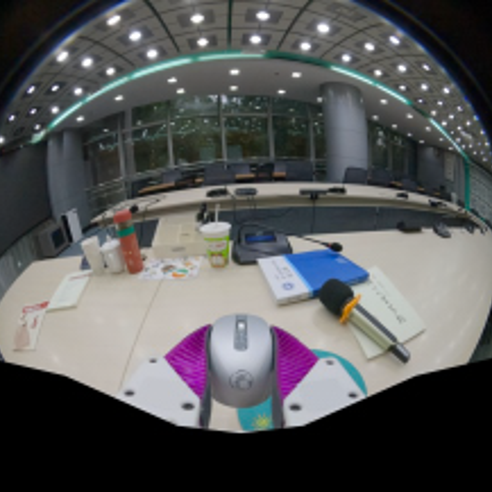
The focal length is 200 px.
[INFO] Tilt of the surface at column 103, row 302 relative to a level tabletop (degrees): 0
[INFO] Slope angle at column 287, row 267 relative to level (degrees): 1
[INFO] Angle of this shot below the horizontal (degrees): 25
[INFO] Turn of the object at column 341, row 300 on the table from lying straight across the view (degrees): 52
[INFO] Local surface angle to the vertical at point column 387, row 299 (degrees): 85
